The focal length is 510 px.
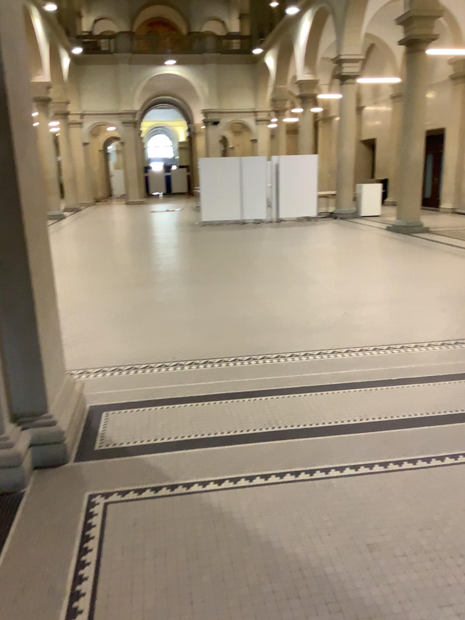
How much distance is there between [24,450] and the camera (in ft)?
8.57

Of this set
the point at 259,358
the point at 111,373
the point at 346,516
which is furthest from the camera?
the point at 259,358

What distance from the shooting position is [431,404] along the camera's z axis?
3.37 meters

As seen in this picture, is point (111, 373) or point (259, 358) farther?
point (259, 358)

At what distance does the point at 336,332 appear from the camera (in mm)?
4762

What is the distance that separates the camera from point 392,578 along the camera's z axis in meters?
1.96

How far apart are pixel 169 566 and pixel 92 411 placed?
156cm

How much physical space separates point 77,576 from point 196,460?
0.93 meters

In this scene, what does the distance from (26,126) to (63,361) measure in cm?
183

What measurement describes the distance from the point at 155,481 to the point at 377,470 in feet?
3.81

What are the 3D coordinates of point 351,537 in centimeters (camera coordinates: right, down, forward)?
(51, 100, 219)

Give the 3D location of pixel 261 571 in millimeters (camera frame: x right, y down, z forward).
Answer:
(118, 1051, 2008)

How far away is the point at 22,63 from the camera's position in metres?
2.67

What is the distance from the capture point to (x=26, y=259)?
8.82 ft

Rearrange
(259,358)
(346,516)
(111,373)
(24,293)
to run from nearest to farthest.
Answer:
1. (346,516)
2. (24,293)
3. (111,373)
4. (259,358)

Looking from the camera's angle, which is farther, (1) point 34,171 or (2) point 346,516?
(1) point 34,171

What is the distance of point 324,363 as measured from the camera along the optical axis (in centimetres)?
419

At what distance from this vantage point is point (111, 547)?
2170 millimetres

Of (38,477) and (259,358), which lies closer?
(38,477)

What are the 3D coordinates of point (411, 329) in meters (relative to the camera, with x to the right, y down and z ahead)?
(1.66, 0.24, 4.73)

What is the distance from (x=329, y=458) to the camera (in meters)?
2.81

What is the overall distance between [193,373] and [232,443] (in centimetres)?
113

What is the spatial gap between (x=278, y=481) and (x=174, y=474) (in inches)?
21.4
